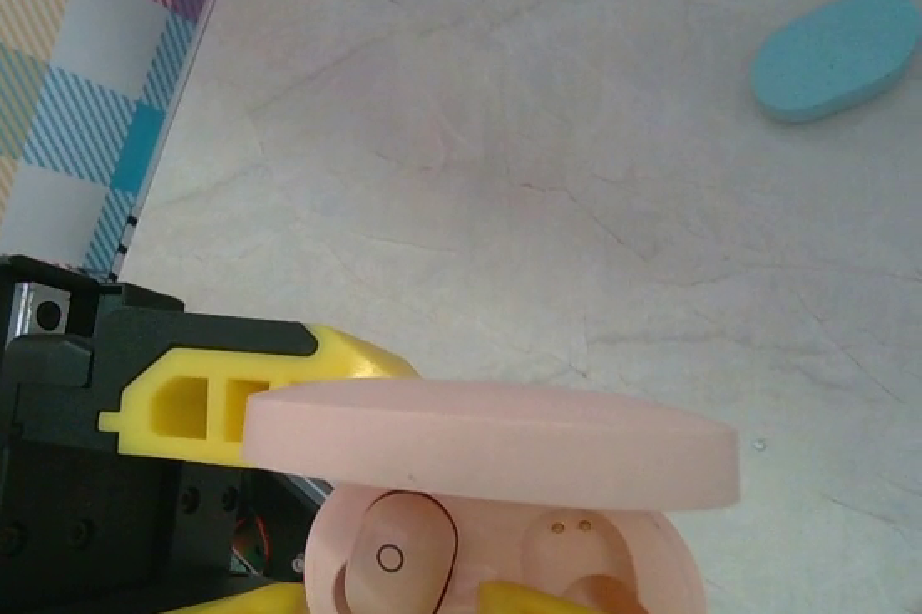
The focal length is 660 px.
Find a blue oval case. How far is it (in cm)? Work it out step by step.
Pixel: (840, 57)
Edges: (815, 9), (861, 102)
Size in pixels = sqrt((861 - 815)**2 + (102 - 9)**2) = 104 px
Physical size ~ 4.4 cm
Distance = focal length * physical size / size in pixels = 660 * 4.4 / 104 = 27.9 cm
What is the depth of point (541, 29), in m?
0.374
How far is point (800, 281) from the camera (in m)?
0.295
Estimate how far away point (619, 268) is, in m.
0.343
